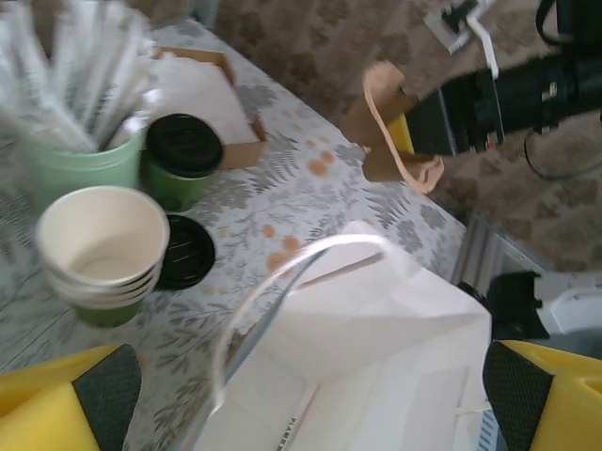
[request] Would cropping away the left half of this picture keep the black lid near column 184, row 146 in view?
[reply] no
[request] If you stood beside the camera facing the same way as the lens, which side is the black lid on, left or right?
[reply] left
